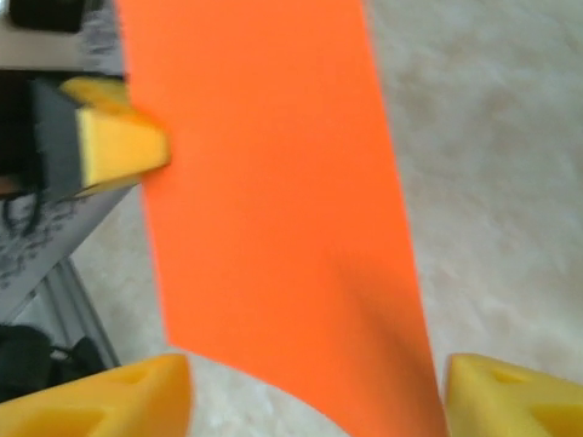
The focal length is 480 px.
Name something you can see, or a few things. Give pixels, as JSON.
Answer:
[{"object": "paper", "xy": [269, 179]}]

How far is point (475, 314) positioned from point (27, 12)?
1.188 feet

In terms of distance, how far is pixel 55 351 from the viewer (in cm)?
52.3

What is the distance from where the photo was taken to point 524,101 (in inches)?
18.40

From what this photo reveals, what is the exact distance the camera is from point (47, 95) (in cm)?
21.0

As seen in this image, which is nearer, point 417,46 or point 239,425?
point 239,425

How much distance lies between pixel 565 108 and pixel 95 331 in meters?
0.611

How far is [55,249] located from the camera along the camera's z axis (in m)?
0.776

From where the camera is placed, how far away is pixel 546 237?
385mm

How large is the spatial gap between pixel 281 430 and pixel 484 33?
19.27 inches

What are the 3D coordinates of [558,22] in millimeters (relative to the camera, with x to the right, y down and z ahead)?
(294, -217, 497)

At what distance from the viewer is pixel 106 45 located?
713mm

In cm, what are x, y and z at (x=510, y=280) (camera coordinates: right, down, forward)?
(18.0, 5.1, 38.2)

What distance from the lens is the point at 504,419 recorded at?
0.066m

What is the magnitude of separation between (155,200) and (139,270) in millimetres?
485

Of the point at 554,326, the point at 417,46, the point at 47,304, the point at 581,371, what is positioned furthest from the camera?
the point at 47,304

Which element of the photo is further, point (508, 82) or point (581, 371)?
point (508, 82)

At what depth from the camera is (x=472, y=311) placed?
387 millimetres
